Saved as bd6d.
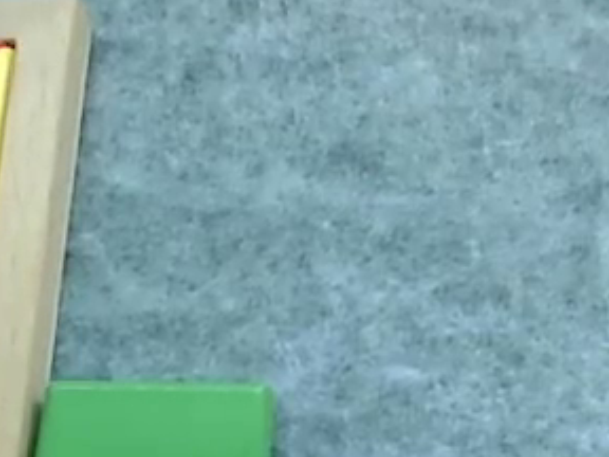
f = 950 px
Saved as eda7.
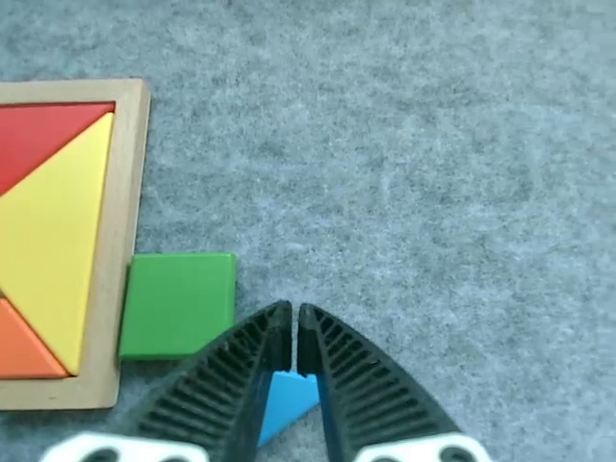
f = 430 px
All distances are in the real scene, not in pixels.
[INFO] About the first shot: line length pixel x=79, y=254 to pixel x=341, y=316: 4.7 cm
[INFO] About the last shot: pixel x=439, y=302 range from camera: 15.3 cm
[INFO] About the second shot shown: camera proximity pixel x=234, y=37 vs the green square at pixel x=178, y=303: The green square at pixel x=178, y=303
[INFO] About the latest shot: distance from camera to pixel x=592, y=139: 17.2 cm
